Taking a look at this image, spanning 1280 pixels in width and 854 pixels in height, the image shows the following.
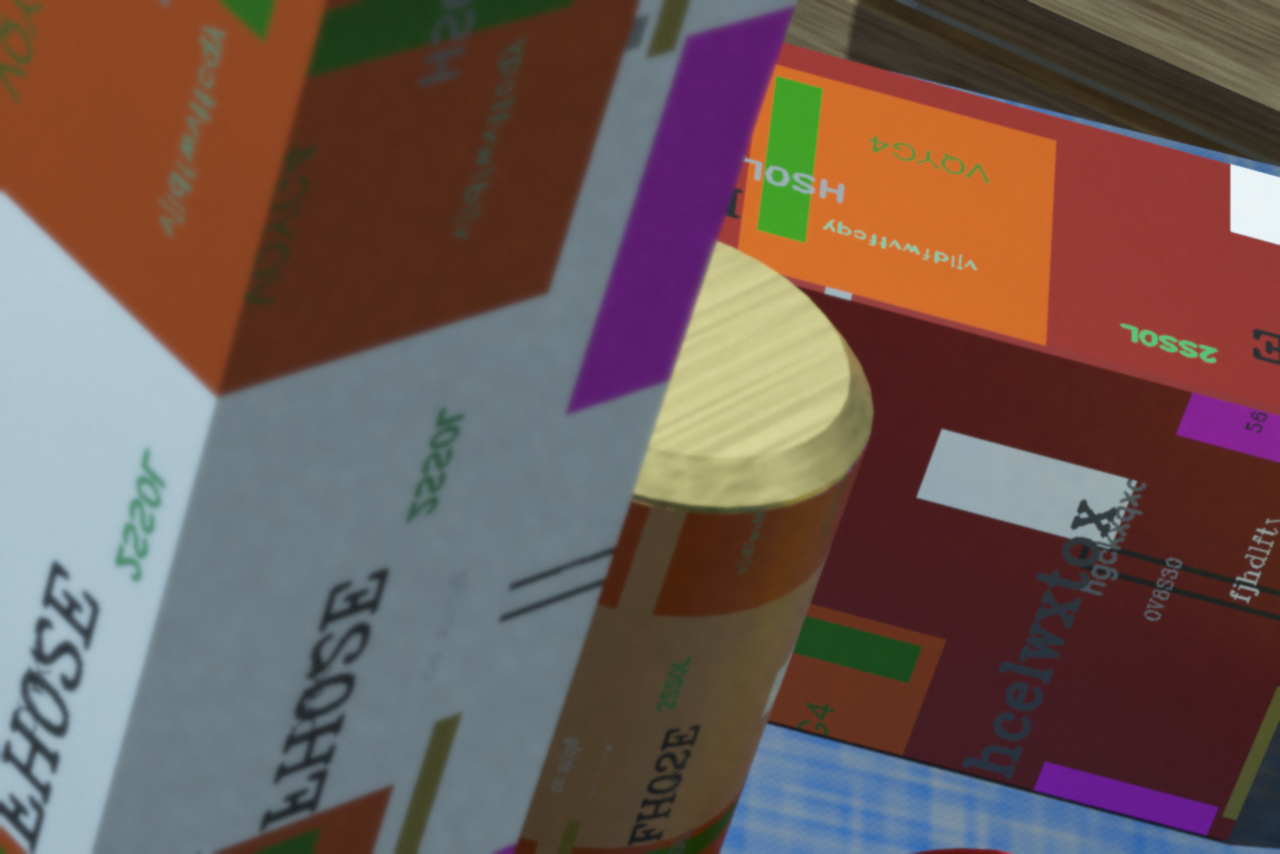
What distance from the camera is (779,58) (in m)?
0.85

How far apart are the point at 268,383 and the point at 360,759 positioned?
2.23 inches

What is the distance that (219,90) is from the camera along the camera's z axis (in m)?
0.46

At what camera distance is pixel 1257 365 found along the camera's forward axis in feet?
2.68

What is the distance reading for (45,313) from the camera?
483mm

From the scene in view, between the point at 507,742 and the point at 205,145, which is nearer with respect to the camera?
the point at 205,145

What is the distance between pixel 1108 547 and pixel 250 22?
388 millimetres

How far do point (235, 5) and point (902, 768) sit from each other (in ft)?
1.35

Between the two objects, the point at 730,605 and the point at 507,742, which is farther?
the point at 730,605

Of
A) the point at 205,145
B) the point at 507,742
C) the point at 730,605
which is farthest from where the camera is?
the point at 730,605

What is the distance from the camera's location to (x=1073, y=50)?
1.86 meters

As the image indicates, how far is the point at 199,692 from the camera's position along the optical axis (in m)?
0.49

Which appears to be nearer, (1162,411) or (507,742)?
(507,742)

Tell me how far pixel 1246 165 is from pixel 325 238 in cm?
55.6

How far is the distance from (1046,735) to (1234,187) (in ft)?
0.28

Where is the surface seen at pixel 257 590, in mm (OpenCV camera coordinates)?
(-32, 14, 490)

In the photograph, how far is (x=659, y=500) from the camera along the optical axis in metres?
0.67

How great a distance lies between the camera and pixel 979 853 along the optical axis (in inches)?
29.81

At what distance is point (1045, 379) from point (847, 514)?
0.121 ft

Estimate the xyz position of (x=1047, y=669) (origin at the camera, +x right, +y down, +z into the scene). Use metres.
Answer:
(0.059, 0.035, 0.840)

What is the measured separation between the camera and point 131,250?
0.47 meters

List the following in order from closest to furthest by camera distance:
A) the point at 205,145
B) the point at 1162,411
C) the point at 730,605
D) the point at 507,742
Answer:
the point at 205,145
the point at 507,742
the point at 730,605
the point at 1162,411

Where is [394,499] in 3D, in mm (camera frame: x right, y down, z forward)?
(-21, 6, 496)
